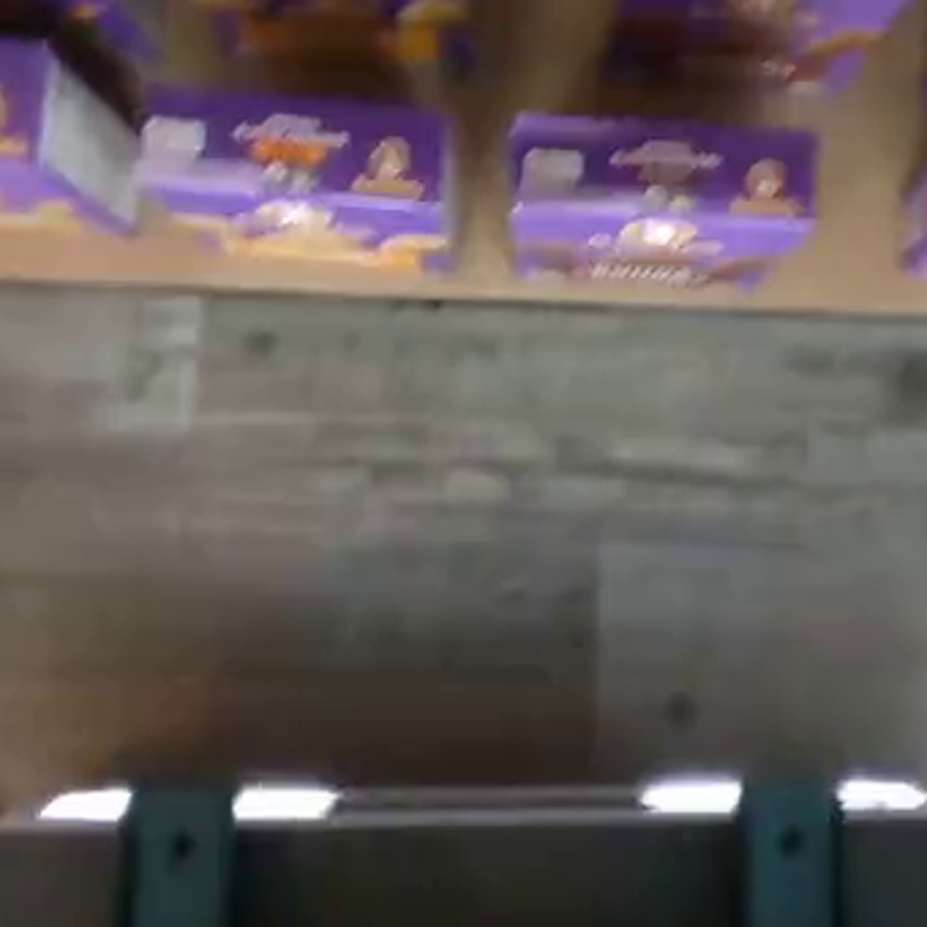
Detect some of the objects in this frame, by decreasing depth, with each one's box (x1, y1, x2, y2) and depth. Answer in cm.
- purple snack box: [510, 115, 815, 289], 74.3 cm
- purple snack box: [139, 87, 453, 270], 73.6 cm

